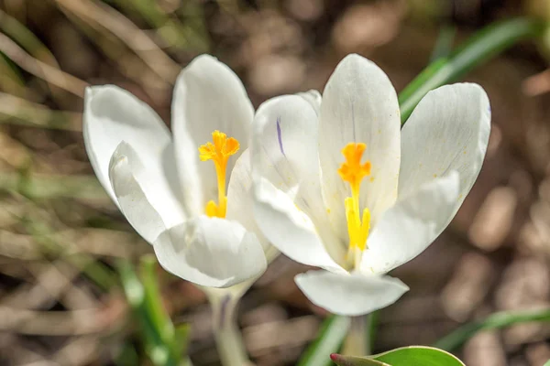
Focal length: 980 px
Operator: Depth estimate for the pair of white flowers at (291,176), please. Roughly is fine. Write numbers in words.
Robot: Twenty centimetres.
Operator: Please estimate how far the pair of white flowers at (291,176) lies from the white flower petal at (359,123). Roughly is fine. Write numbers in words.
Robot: Two centimetres.
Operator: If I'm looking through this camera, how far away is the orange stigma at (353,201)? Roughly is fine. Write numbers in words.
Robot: Twenty centimetres.
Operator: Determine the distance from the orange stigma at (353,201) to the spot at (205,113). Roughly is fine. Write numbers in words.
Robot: Four centimetres.
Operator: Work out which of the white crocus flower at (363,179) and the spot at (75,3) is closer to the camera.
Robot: The white crocus flower at (363,179).
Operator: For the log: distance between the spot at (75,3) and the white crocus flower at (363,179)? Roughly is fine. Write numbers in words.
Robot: Fourteen centimetres.
